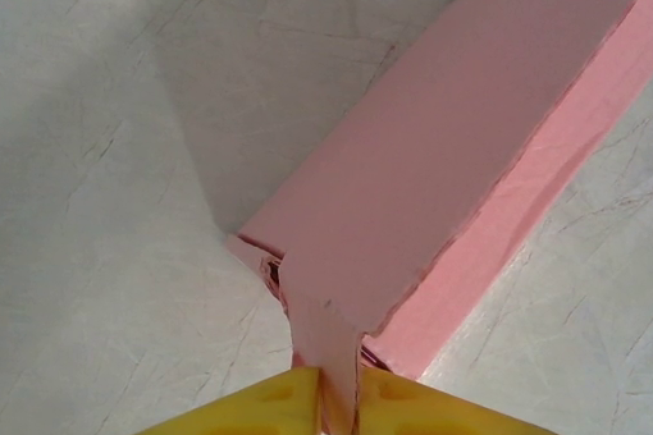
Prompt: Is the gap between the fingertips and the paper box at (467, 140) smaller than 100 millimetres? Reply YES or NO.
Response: YES

